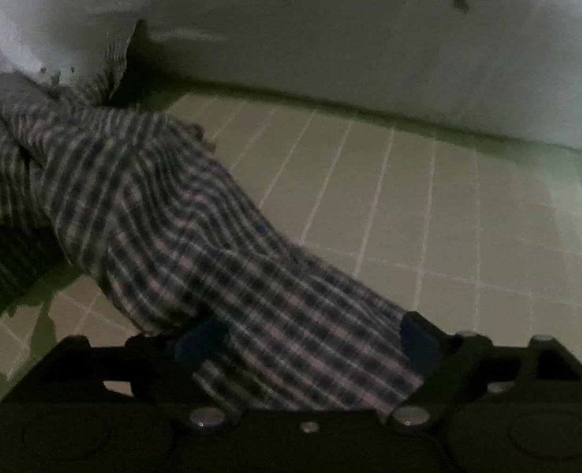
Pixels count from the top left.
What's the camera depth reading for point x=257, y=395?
approximately 13.3 centimetres
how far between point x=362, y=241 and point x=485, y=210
approximately 9.3 centimetres
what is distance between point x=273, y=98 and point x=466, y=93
approximately 17.4 centimetres
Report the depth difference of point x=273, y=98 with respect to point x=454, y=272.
approximately 12.7 centimetres
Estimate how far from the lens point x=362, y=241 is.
approximately 20.2 centimetres
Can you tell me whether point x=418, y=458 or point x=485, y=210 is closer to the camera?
point x=418, y=458
